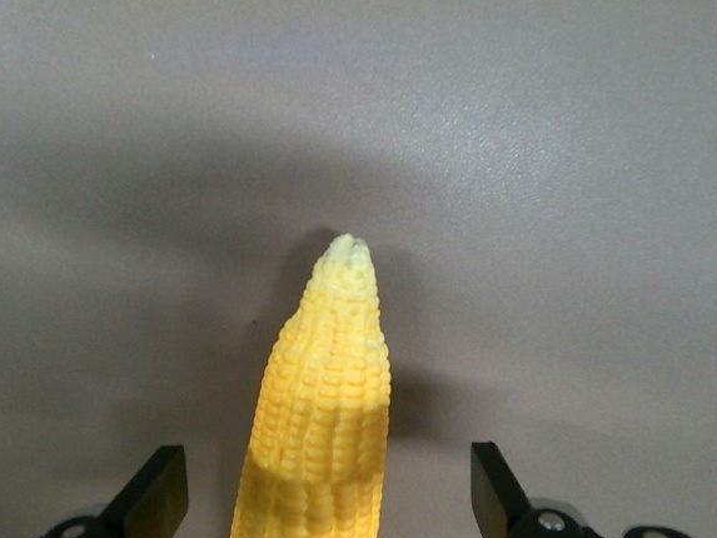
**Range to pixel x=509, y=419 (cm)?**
17.7 cm

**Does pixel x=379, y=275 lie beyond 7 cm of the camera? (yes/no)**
yes

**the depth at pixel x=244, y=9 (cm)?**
14.4 cm

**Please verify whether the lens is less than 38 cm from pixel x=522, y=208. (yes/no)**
yes

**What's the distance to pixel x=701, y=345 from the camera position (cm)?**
17.0 cm

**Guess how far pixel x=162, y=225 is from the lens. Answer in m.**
0.160 m

